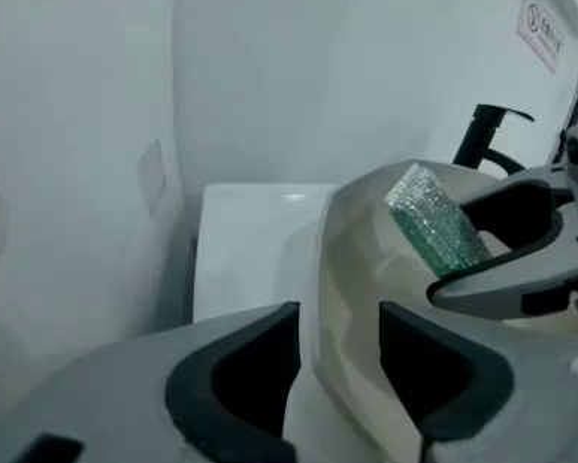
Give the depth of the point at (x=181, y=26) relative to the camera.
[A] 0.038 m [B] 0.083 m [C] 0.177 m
[C]

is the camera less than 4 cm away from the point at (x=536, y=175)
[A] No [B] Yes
[A]

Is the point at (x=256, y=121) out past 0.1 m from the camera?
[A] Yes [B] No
[A]

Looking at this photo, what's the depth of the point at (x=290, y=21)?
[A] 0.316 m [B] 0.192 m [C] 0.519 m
[B]

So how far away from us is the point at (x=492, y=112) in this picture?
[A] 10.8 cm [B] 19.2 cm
[B]

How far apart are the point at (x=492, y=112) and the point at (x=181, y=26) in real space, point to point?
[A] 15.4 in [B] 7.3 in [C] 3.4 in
[A]

